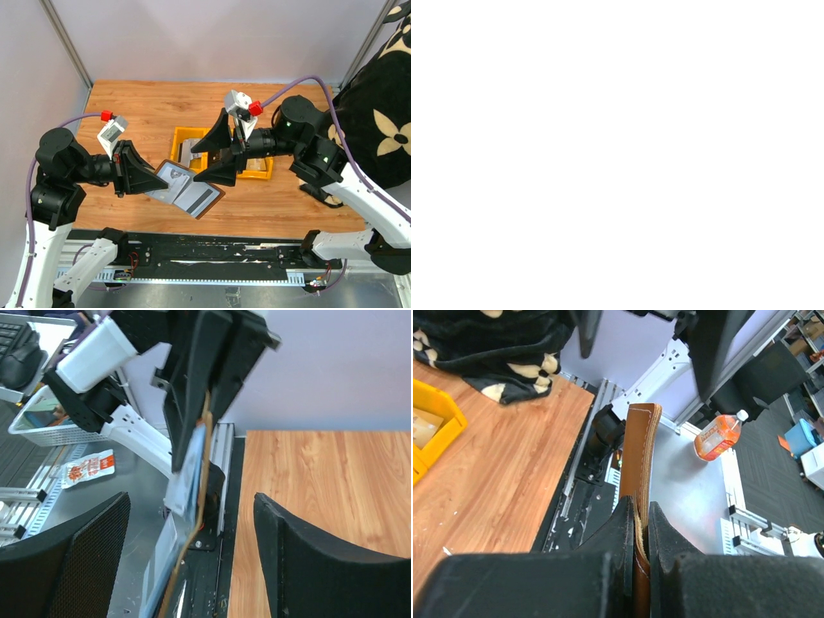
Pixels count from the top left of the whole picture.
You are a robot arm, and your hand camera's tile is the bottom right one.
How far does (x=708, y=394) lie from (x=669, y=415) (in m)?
0.822

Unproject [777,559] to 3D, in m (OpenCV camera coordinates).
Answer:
(0.019, 0.012, 0.032)

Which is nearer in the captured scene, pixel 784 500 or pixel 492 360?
pixel 492 360

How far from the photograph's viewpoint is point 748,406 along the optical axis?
2388 mm

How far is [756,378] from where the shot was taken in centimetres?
243.6

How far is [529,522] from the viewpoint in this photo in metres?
0.537

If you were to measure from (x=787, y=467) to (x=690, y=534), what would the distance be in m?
3.273

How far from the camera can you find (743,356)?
0.755 m

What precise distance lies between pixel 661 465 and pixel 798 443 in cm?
368.1

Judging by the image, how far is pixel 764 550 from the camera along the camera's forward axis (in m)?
0.795

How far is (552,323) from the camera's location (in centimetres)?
65.2

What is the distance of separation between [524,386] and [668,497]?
1.515 ft

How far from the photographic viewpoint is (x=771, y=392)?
7.429 ft

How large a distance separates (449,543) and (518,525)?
0.354 feet

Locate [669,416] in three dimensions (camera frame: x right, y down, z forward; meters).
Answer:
(0.181, -0.166, 0.966)

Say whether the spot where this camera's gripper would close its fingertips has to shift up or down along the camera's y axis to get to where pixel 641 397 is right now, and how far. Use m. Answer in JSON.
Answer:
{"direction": "up", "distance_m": 0.155}

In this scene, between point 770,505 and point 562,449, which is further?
point 770,505

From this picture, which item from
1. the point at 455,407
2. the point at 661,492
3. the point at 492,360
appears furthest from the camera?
the point at 661,492

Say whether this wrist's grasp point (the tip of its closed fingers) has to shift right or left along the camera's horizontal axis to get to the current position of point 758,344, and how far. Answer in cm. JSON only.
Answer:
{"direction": "right", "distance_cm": 36.9}

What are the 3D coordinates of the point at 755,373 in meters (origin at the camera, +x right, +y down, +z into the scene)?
(1.271, -0.844, 2.460)

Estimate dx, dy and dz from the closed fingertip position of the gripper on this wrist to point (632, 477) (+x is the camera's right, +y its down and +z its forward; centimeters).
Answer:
(-0.7, -1.4, -2.3)

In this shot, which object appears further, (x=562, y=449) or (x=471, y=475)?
(x=562, y=449)

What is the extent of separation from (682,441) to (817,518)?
2.996 metres

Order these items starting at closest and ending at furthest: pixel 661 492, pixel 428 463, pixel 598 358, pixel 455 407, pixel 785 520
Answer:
pixel 428 463 < pixel 455 407 < pixel 661 492 < pixel 598 358 < pixel 785 520

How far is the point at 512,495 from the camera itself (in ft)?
1.807

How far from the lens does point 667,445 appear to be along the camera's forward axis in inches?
34.87

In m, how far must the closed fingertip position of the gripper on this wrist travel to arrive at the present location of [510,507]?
0.447
